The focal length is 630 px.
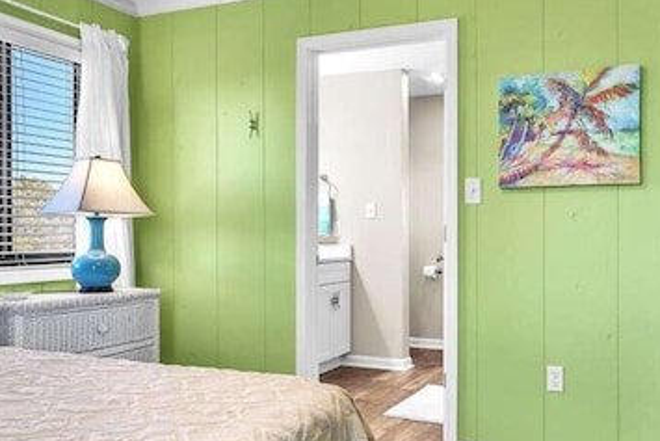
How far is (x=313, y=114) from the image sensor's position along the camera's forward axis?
3528 mm

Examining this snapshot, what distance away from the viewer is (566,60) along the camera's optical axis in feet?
9.23

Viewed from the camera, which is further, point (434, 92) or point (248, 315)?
point (434, 92)

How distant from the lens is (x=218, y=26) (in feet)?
12.3

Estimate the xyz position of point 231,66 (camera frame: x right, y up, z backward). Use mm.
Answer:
(-543, 871, -3709)

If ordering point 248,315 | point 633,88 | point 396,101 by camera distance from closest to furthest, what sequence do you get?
point 633,88 < point 248,315 < point 396,101

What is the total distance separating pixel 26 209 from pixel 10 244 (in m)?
0.21

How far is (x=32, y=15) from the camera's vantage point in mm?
3464

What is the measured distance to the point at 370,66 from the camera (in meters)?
5.14

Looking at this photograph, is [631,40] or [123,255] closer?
[631,40]

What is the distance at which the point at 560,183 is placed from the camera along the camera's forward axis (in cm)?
278

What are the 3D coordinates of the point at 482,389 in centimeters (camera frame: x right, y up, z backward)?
(74, -82, -297)

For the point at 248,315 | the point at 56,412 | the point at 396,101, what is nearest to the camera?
the point at 56,412

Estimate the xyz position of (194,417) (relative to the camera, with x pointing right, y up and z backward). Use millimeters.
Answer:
(-296, -440, -1428)

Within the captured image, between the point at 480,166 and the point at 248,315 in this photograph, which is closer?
the point at 480,166

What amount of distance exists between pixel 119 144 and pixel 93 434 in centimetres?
269

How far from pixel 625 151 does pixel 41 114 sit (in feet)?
9.67

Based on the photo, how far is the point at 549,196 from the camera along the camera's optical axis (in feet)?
9.30

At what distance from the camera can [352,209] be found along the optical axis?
5.33m

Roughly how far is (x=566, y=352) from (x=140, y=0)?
314 cm

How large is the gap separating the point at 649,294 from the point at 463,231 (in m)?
0.89

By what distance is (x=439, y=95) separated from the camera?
602 cm

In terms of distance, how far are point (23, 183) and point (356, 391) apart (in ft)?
7.96
